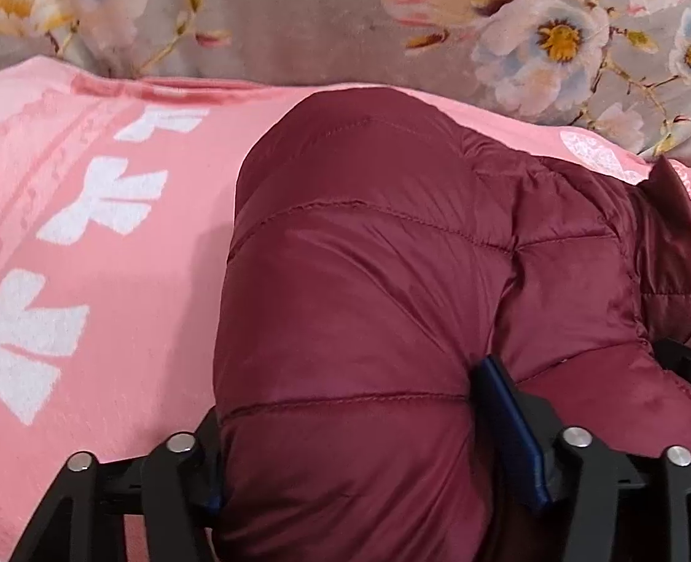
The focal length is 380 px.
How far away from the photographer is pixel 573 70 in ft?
1.307

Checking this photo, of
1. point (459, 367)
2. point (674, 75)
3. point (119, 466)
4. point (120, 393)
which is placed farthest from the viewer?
point (674, 75)

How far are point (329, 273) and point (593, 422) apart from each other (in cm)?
9.7

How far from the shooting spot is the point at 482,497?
0.272 ft

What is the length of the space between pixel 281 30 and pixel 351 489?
0.435m

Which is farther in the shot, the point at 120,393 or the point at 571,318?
the point at 120,393

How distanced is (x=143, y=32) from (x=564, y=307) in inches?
19.18

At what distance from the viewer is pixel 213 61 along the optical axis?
1.235ft

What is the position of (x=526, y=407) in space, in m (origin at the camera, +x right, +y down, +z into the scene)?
(0.045, 0.033, 0.085)

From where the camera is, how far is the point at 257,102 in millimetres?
380

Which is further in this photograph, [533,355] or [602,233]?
[602,233]

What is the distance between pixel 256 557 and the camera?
65mm

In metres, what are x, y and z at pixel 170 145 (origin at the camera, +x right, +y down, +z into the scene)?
(-0.163, -0.122, 0.305)

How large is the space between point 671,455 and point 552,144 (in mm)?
483

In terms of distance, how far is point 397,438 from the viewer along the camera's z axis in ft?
0.259

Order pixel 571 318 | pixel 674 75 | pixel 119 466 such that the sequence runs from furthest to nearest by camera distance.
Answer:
pixel 674 75, pixel 571 318, pixel 119 466

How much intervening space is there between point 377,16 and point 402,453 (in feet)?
1.393

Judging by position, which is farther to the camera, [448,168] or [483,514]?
[448,168]

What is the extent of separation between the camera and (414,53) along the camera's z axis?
0.388m

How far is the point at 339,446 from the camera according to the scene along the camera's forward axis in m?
0.075

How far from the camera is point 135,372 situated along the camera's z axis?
0.512 ft

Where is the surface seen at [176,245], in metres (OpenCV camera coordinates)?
(-0.109, -0.022, 0.224)

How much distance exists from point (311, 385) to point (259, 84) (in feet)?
1.396
